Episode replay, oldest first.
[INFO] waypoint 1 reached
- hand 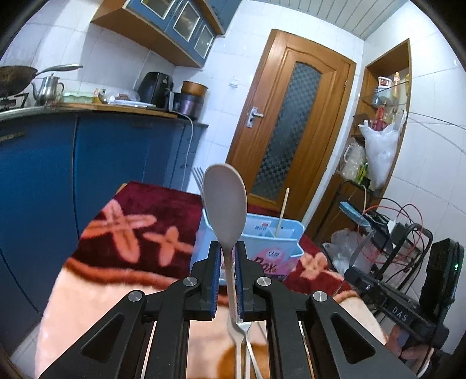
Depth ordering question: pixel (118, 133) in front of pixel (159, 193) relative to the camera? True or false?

false

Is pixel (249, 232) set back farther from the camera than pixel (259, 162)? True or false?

false

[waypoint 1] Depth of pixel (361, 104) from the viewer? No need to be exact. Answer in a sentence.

That's 104 centimetres.

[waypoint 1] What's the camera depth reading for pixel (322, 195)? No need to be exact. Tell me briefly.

140 centimetres, roughly.

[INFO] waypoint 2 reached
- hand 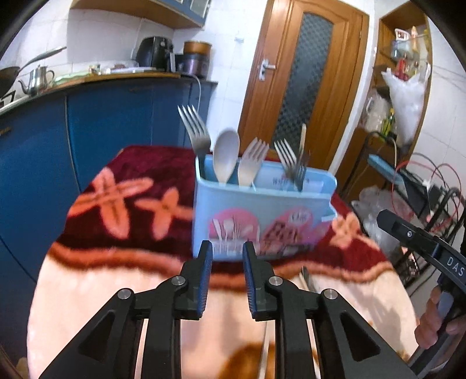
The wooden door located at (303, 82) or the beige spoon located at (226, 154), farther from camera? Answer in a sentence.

The wooden door is further away.

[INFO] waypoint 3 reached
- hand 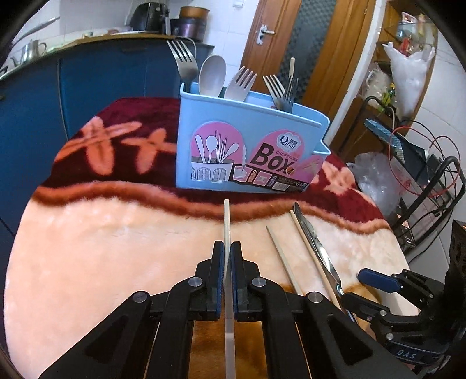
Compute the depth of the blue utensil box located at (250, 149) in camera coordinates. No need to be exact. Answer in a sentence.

It's about 17 centimetres away.

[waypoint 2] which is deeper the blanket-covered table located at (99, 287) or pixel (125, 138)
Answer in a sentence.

Pixel (125, 138) is the farther one.

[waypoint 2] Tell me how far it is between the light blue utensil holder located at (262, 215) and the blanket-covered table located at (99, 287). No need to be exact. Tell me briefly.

Just about 19 centimetres.

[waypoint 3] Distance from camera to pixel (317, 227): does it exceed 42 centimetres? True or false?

false

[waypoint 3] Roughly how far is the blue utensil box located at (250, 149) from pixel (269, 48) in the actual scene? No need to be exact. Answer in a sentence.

The distance is about 133 centimetres.

